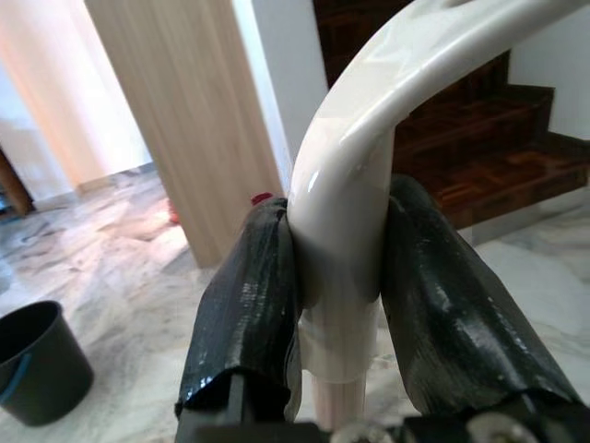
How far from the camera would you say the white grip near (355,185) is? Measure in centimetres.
It's 6.5 centimetres away.
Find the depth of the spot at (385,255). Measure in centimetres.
Close to 7.6 centimetres.
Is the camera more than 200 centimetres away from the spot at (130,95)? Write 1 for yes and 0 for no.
0
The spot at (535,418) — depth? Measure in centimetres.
It's roughly 6.3 centimetres from the lens.
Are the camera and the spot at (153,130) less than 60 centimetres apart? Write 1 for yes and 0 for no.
0
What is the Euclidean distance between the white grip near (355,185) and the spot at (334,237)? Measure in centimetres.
I get 1.1 centimetres.
